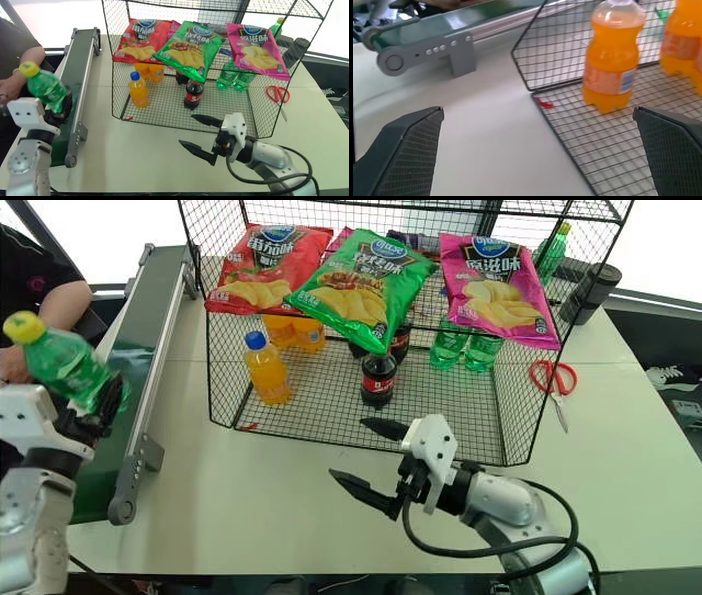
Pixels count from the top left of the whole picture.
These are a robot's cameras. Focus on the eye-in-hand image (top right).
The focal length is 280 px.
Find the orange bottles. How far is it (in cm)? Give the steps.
Pixel: (615, 43)
Edge pixels: (591, 40), (638, 49)
Size in pixels = √((638 − 591)² + (49 − 40)²) = 48 px
Real size ≈ 5.1 cm
Distance = focal length × real size ÷ size in pixels = 280 × 5.1 ÷ 48 = 29.8 cm
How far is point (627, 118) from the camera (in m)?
0.345
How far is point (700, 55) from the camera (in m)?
0.346
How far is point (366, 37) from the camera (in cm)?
43.0
